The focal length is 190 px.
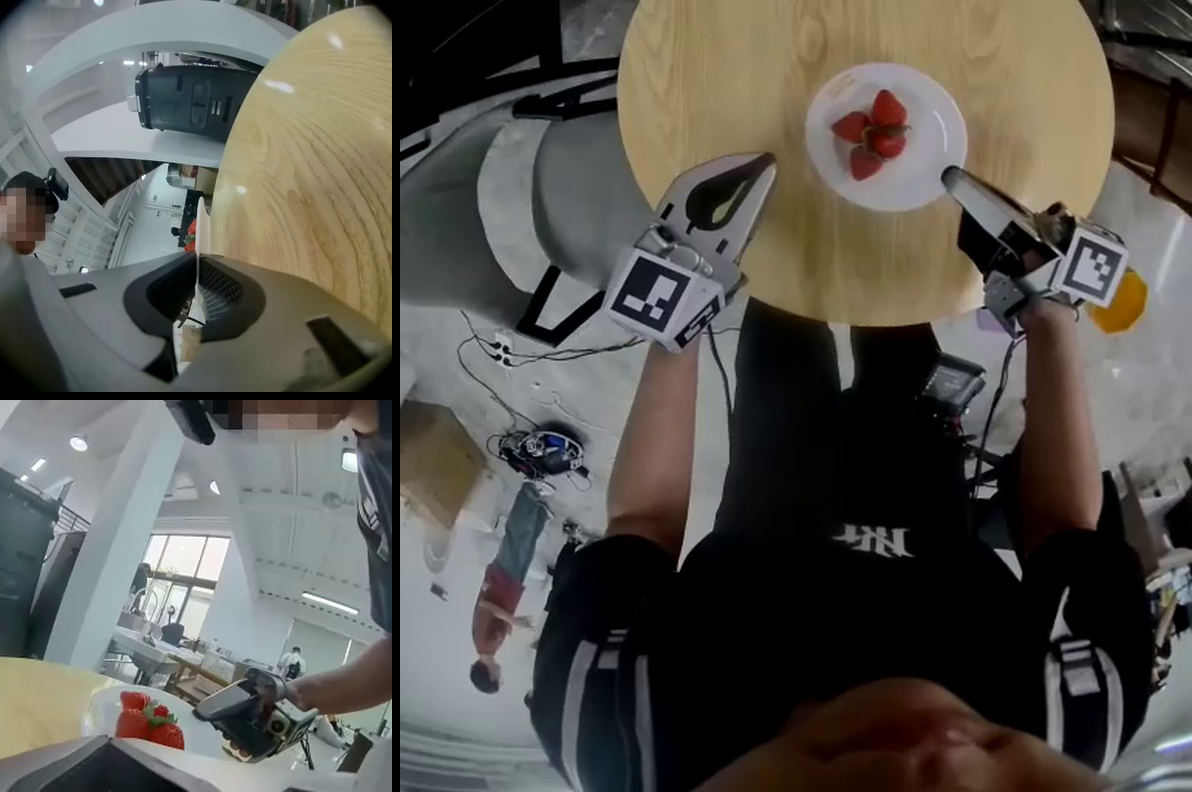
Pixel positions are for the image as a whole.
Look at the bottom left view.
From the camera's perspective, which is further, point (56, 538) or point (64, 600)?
point (56, 538)

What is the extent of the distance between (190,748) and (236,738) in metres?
0.086

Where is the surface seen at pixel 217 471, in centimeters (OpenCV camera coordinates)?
(29.0, -125.6, 200.2)

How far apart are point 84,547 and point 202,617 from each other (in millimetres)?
5189

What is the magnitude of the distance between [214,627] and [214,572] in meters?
1.665

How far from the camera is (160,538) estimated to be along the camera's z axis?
715.1 cm

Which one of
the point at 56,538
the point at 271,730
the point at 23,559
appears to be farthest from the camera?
the point at 56,538

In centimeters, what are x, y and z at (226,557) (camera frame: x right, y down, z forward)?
(90.3, -111.2, 616.7)

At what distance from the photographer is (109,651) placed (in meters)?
0.859

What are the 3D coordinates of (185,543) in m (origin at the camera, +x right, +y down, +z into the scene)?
(-0.312, -1.743, 6.776)

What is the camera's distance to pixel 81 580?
75.9cm

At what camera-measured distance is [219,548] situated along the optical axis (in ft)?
20.896

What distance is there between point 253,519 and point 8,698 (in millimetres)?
3242

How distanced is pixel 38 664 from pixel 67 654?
443 mm

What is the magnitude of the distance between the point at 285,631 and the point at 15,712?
5.709 m

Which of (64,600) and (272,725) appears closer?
(272,725)

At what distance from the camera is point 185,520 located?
6.428m

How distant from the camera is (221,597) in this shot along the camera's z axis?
586.6 cm

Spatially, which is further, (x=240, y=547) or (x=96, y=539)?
(x=240, y=547)

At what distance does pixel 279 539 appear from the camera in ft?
10.590

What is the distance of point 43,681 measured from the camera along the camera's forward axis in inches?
9.31

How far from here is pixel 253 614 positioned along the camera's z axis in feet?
18.096

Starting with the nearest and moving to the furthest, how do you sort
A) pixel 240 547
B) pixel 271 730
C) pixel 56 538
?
1. pixel 271 730
2. pixel 56 538
3. pixel 240 547
